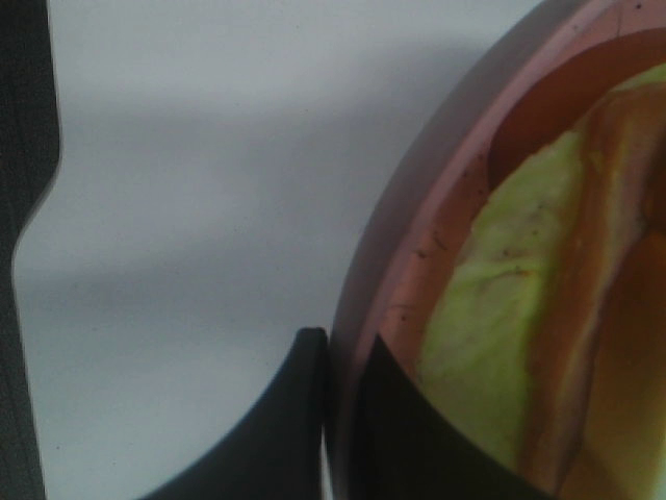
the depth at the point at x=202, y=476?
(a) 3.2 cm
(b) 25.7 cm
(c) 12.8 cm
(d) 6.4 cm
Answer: (d)
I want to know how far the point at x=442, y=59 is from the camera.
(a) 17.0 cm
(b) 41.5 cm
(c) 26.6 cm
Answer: (c)
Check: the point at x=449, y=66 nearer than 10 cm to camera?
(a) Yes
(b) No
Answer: (b)
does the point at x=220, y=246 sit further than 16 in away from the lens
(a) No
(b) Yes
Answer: (a)
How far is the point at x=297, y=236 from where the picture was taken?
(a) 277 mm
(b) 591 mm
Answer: (a)
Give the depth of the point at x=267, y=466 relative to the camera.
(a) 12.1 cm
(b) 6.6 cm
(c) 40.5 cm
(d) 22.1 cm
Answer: (b)
